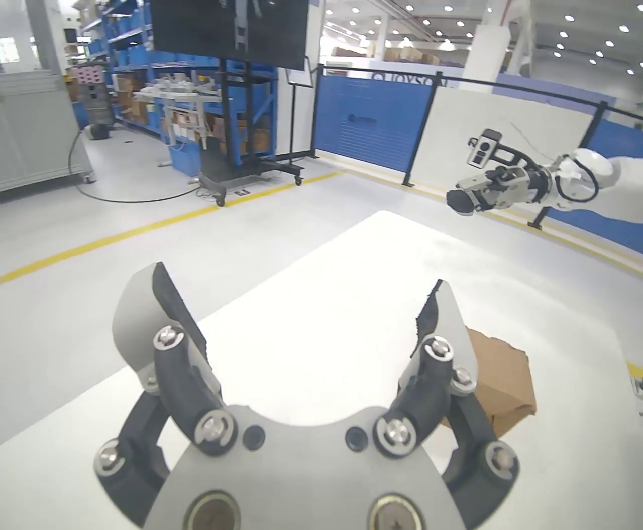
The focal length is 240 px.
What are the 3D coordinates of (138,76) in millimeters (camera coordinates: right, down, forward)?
(-2654, -3045, 3526)

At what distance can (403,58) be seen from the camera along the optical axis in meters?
3.455

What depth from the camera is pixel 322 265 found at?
1.583 feet

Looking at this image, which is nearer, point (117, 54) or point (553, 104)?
point (553, 104)

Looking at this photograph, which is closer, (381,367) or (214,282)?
(381,367)

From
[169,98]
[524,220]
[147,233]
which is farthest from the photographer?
[524,220]

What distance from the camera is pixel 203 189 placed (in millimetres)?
2307

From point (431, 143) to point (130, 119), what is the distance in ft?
15.982

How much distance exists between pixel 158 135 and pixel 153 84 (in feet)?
7.141

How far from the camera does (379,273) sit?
48.3cm

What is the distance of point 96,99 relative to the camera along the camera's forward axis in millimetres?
3590

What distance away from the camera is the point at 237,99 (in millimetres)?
2211

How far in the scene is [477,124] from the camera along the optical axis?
2.334 metres

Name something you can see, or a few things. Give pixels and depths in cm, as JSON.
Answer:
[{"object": "wheeled stand", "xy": [226, 120], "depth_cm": 208.2}, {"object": "blue partition", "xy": [371, 120], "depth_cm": 297.7}]

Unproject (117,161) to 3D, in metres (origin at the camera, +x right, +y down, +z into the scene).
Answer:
(-2.309, -1.319, 2.802)

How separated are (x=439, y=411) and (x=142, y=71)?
16.529ft

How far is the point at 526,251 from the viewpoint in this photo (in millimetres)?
1991

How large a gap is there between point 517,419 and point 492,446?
0.815ft
